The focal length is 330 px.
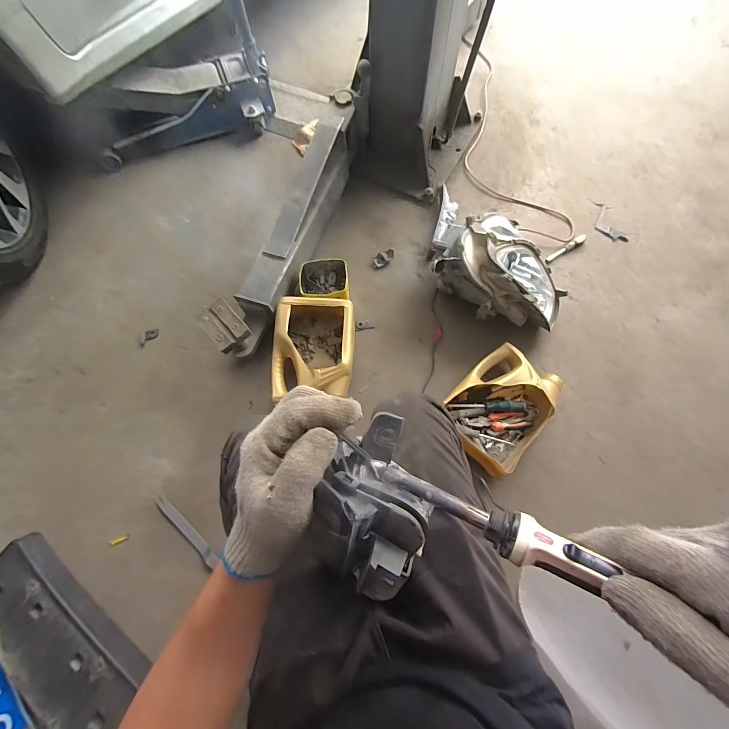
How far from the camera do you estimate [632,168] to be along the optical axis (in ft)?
3.79

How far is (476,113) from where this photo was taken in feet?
4.06

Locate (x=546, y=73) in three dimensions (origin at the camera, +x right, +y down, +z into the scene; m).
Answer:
(0.762, -1.214, 1.359)

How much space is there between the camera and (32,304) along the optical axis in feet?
3.25

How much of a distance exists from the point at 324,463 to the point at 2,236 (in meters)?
1.31

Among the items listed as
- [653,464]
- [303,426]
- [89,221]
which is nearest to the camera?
[303,426]

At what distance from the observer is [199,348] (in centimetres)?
95.7

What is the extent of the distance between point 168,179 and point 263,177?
35.4cm

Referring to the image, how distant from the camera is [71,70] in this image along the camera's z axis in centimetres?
89.3

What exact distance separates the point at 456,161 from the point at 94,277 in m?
1.30

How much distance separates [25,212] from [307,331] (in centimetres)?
96.9

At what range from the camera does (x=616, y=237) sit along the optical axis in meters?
1.04

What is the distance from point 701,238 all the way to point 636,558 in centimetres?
133.2

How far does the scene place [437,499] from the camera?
0.23 meters

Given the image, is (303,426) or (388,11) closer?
(303,426)

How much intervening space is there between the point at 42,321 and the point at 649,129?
2145mm

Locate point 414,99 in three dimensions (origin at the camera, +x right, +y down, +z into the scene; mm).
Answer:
(148, -777, 955)

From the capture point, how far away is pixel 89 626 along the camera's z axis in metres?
0.65

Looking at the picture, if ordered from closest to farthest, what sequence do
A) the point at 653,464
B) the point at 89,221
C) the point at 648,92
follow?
the point at 653,464 < the point at 89,221 < the point at 648,92

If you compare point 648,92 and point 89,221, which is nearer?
point 89,221

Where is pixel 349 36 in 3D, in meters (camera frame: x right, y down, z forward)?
(-0.065, -1.417, 1.406)

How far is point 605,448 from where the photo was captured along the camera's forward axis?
2.617 ft

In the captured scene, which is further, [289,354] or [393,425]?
[289,354]
